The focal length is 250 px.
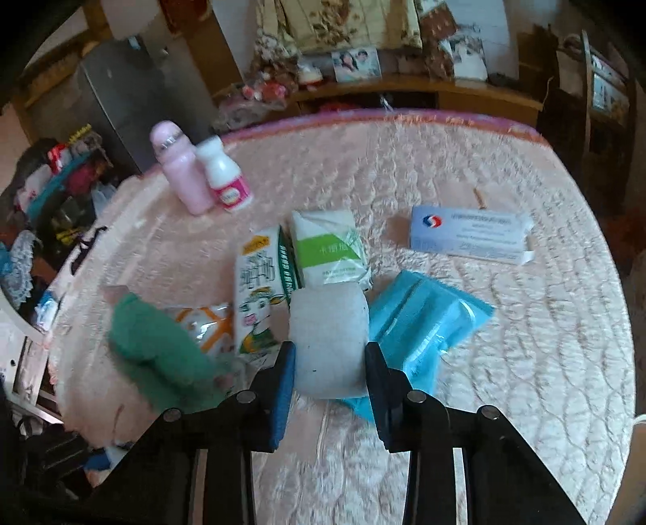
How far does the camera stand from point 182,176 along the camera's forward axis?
299 mm

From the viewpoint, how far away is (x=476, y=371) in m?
0.140

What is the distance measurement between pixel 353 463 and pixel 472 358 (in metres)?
0.106

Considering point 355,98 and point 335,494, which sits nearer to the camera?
point 335,494

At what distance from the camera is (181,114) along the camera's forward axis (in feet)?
4.556

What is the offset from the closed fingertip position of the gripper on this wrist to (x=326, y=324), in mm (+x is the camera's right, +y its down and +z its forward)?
(0, -18, -11)

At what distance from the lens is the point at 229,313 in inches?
7.62

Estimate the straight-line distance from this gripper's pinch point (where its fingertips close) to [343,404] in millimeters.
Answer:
49

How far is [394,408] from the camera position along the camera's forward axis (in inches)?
2.85

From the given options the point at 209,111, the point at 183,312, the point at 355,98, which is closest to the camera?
the point at 183,312

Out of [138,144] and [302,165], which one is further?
[138,144]

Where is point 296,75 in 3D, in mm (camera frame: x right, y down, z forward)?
(-159, -1163, 996)

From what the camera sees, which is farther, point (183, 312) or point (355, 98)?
point (355, 98)

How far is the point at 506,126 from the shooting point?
328 mm

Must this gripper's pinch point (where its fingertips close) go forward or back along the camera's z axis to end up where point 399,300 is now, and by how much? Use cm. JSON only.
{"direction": "forward", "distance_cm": 3.3}

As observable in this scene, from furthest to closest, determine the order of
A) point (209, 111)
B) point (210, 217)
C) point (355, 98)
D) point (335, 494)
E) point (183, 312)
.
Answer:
point (209, 111) > point (355, 98) > point (210, 217) > point (183, 312) > point (335, 494)

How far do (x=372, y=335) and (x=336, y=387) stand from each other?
53 mm

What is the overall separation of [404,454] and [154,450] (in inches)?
5.37

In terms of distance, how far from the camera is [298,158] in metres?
0.380

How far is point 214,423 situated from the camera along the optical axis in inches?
2.51

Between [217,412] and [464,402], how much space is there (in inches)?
5.69

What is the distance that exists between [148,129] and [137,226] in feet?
4.722

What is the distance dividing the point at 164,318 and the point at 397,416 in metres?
0.161

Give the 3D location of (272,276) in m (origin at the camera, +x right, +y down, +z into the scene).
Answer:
(-0.038, -0.008, 0.181)

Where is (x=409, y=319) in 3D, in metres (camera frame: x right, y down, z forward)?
(0.053, 0.020, 0.148)

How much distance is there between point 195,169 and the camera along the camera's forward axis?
30.4 cm

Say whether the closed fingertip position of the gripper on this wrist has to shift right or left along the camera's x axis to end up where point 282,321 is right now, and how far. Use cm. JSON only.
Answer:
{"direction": "left", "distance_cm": 2.9}
